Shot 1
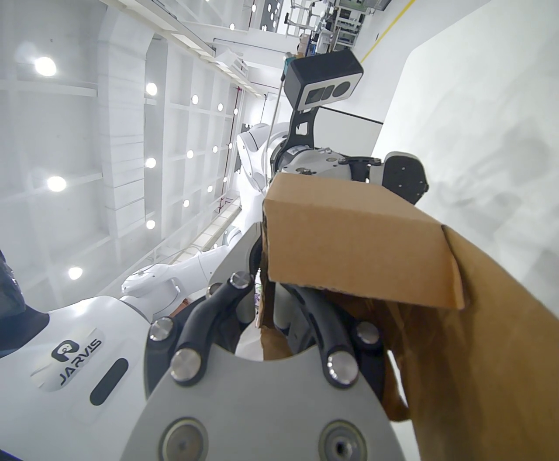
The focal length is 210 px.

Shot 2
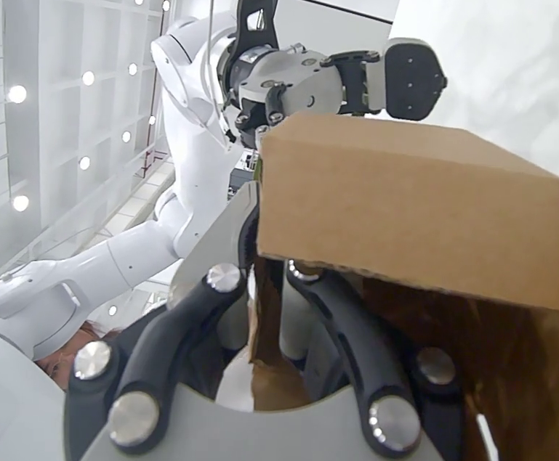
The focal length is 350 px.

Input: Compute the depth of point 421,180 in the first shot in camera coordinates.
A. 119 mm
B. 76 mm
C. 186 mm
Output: C.
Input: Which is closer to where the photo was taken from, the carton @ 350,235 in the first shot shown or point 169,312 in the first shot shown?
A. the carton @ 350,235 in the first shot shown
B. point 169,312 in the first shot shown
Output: A.
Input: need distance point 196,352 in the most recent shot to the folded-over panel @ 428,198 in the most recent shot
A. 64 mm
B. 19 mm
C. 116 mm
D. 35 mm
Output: A.
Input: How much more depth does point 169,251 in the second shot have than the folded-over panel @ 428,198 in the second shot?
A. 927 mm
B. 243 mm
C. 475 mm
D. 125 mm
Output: C.
